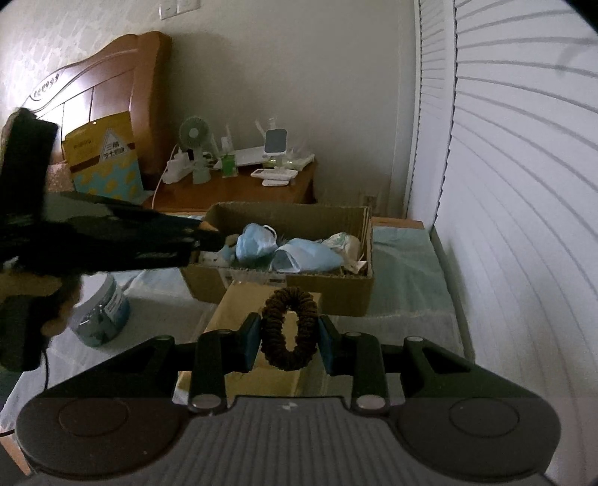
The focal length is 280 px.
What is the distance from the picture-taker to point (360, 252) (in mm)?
340

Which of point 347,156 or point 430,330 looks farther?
point 347,156

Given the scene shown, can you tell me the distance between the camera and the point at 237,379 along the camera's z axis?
0.638ft

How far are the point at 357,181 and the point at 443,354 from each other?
97.4cm

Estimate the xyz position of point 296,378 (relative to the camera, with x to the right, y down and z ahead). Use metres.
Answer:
(0.004, 0.091, 0.195)

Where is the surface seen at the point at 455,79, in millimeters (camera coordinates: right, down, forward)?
(256, -277, 311)

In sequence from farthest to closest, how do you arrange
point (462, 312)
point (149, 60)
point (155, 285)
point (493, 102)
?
point (149, 60)
point (155, 285)
point (462, 312)
point (493, 102)

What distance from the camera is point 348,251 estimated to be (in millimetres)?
328

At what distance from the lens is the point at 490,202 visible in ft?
0.82

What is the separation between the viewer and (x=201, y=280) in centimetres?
31.7

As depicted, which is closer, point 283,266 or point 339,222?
point 283,266

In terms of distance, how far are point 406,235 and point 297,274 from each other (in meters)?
0.24

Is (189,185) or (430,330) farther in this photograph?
(189,185)

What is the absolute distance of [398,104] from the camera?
0.77m

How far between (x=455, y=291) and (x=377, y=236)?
153 millimetres

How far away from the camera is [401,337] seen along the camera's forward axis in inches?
10.79

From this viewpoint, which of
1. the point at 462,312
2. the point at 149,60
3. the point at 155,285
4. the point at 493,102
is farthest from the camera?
the point at 149,60

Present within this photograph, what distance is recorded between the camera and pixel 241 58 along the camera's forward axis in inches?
30.29

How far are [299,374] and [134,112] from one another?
0.97m

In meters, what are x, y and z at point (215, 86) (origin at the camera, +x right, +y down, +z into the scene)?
(-0.278, -0.617, 0.845)

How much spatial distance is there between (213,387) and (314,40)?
38.33 inches

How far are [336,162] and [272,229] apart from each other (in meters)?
0.68

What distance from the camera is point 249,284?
27.9 centimetres
